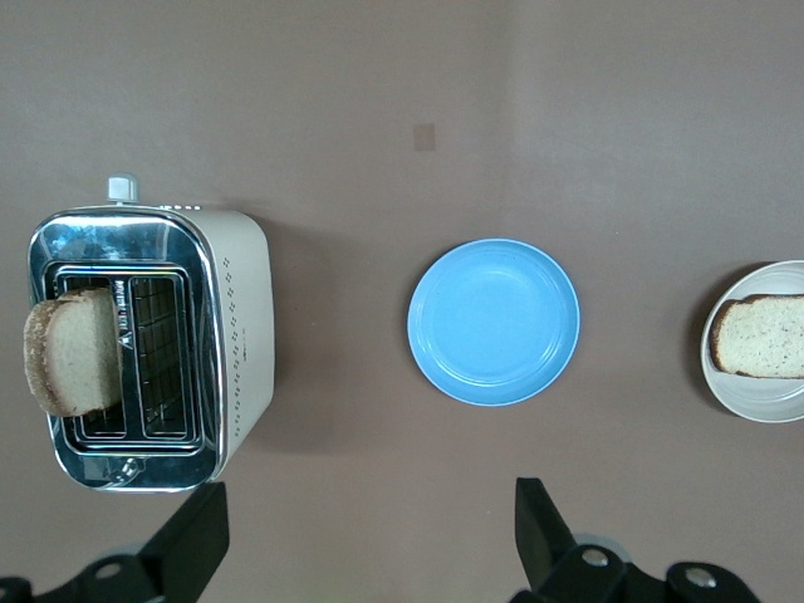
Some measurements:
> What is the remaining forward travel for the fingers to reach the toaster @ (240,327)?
288 millimetres.
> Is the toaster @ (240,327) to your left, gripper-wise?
Yes.
